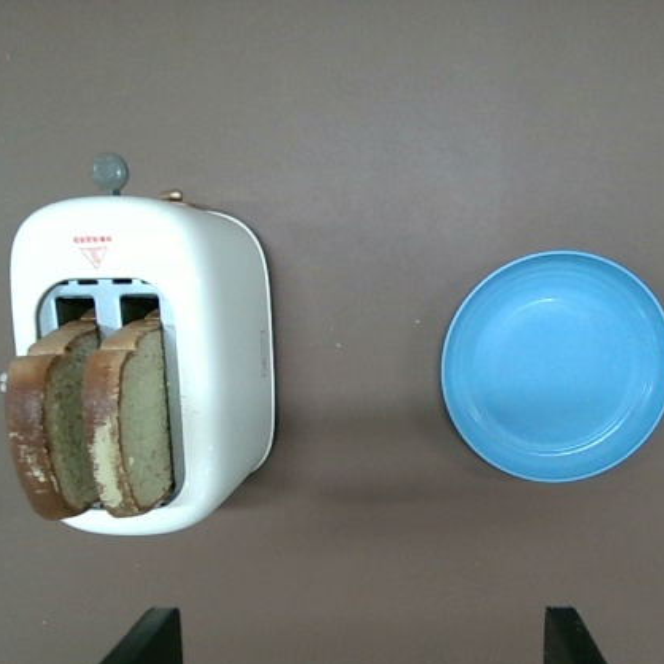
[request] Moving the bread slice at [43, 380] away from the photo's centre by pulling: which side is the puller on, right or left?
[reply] Left.
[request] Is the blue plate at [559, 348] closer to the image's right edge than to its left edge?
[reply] Yes.
